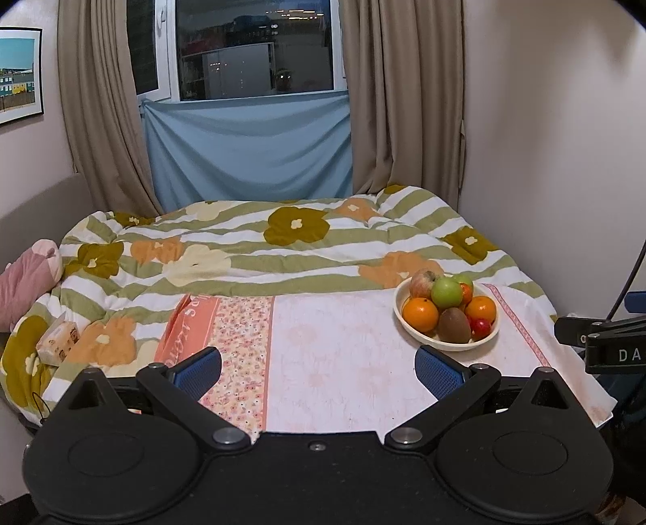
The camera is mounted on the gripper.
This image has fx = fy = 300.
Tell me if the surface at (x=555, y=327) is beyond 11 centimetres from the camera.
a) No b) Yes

b)

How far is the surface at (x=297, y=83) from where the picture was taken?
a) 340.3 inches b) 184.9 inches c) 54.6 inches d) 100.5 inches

c)

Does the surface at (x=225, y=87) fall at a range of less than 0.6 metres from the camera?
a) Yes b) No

b)

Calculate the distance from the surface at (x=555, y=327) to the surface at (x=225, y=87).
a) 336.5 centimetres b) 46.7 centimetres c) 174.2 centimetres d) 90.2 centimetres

c)

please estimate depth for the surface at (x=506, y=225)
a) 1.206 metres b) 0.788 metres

a)

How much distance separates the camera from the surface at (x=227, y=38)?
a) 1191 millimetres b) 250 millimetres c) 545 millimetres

a)

